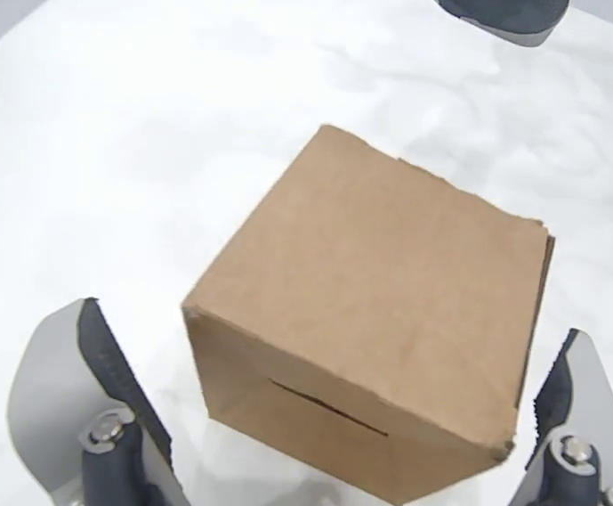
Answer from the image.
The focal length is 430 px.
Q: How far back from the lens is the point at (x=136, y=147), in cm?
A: about 24.4 cm
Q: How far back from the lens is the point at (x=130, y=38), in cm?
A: about 31.1 cm
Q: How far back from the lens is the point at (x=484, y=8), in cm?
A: about 14.3 cm
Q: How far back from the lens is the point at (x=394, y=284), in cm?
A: about 10.1 cm
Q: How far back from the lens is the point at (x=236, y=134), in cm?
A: about 26.3 cm
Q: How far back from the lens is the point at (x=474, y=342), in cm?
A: about 9.4 cm
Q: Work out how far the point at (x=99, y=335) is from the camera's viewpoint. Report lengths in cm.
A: about 10.0 cm
